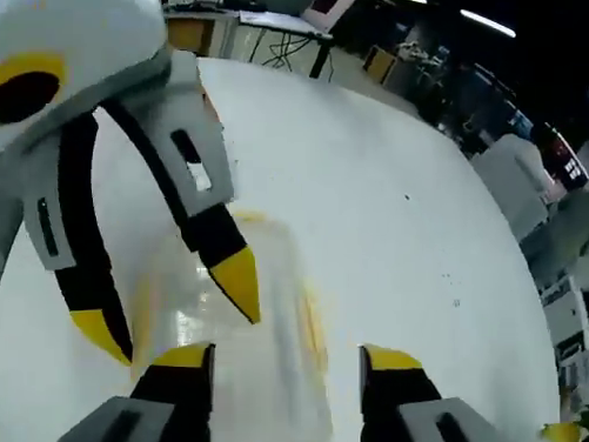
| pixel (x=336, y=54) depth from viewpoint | 439 cm |
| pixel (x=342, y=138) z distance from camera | 49 cm |
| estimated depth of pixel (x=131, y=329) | 16 cm |
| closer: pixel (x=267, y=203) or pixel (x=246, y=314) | pixel (x=246, y=314) |
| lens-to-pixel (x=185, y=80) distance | 7 cm |
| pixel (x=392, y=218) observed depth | 38 cm |
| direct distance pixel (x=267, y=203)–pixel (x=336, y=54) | 548 cm |
